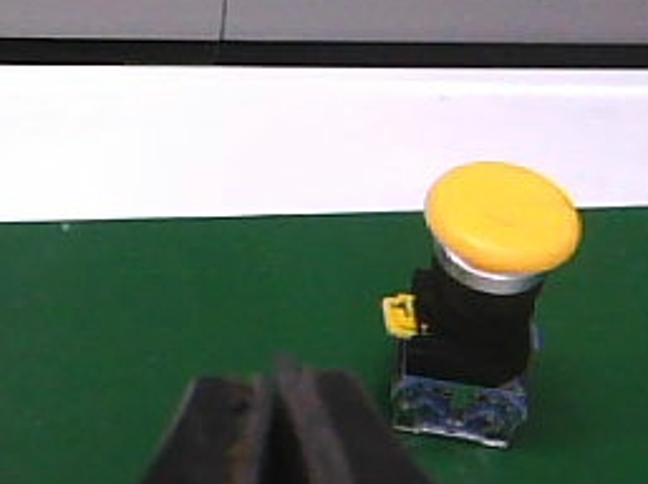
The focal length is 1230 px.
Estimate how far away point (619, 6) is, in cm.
60.3
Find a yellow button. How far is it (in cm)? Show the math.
Location: (500, 215)
Opposite edges: (427, 218), (578, 218)
Span in the image = 578 - 427 = 151 px
Actual span: about 3.8 cm
Distance from the camera = focal length * actual span / span in the image = 1230 * 3.8 / 151 = 31.0 cm
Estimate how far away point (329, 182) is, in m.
0.528
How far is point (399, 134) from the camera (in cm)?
55.9
